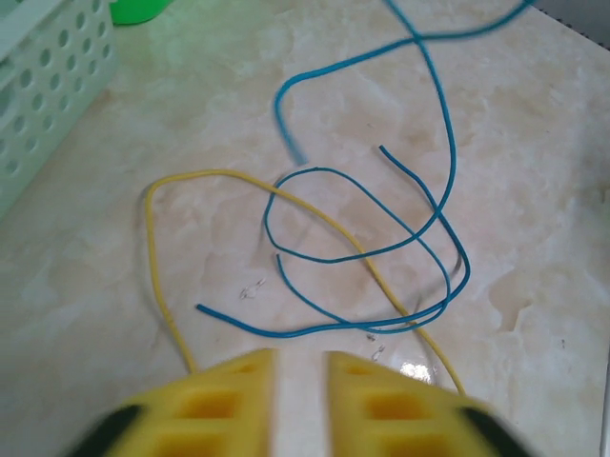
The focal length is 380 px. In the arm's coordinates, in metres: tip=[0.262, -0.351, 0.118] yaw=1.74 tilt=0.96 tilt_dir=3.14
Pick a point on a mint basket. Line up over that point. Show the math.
Mint basket: pixel (48, 86)
Where the gripper would land: (250, 396)
Error right in the picture ≈ -0.113 m
Error up in the picture ≈ 0.129 m
Picture right, in the arm's axes = (cos(yaw), sin(yaw)) = (cos(1.74), sin(1.74)) = (-0.168, 0.986)
Picture up, in the arm's axes = (-sin(yaw), cos(yaw)) = (-0.986, -0.168)
Move = error right * picture right + error up * picture up = -0.113 * (-0.168, 0.986) + 0.129 * (-0.986, -0.168) = (-0.108, -0.133) m
Target = tip + move = (0.262, -0.351) + (-0.108, -0.133) = (0.154, -0.484) m
Length of the move = sqrt((-0.108)^2 + (-0.133)^2) = 0.171 m
Lined up already (within 0.02 m)? 0.171 >= 0.02, so no
